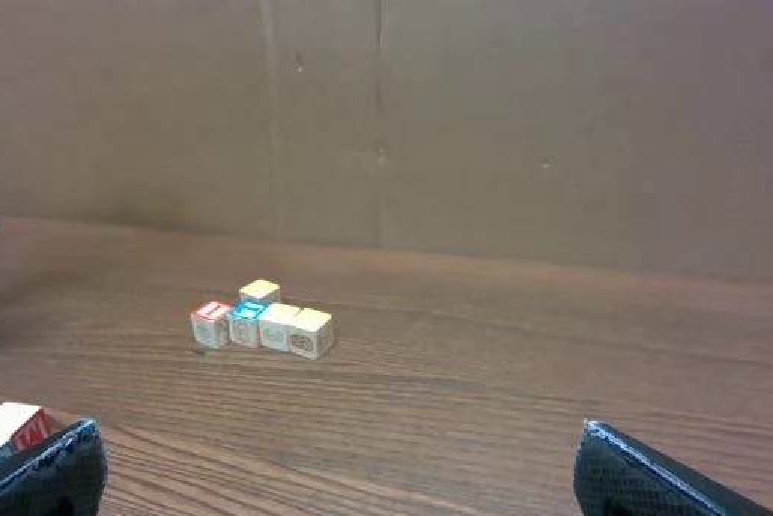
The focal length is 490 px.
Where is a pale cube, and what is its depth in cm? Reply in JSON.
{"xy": [309, 328], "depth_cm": 42.2}
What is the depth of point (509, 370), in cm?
40.6
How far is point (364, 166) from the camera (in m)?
0.611
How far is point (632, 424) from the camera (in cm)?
34.5
